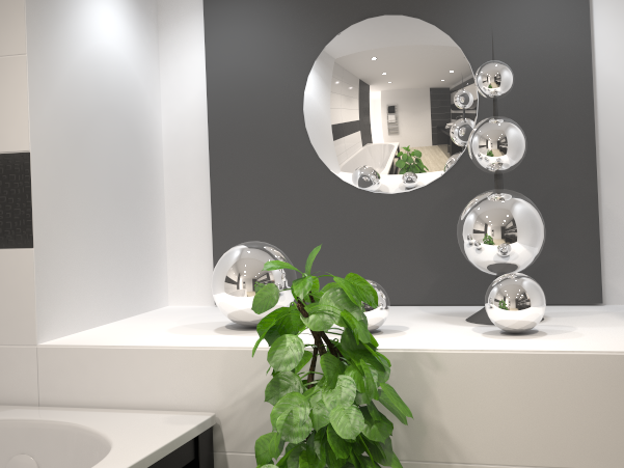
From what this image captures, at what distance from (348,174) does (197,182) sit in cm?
59

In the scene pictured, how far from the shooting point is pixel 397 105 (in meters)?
3.10

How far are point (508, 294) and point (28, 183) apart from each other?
4.55 feet

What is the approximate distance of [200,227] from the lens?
11.2 feet

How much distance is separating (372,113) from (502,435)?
1.26m

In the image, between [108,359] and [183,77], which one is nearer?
[108,359]

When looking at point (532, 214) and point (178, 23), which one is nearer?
point (532, 214)

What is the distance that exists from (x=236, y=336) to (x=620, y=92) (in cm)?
146

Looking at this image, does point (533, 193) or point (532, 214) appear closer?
point (532, 214)

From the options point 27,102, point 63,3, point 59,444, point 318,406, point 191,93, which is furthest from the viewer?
point 191,93

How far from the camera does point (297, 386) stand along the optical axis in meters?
2.13

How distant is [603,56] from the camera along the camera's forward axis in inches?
117

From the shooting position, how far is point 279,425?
2.04 metres

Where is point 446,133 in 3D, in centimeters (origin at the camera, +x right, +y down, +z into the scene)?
(45, -34, 308)

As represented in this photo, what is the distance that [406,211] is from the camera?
10.4ft

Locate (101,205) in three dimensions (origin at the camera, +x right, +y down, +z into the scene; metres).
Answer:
(-0.69, -0.09, 3.02)

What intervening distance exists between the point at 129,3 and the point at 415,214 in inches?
49.3

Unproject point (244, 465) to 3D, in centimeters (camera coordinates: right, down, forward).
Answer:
(-18, 62, 250)

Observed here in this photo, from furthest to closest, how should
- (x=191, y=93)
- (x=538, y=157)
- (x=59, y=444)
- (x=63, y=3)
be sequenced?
1. (x=191, y=93)
2. (x=538, y=157)
3. (x=63, y=3)
4. (x=59, y=444)

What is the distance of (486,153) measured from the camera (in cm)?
269

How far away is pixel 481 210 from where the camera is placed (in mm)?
2684

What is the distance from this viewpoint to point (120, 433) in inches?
91.6

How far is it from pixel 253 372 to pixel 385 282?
0.85m
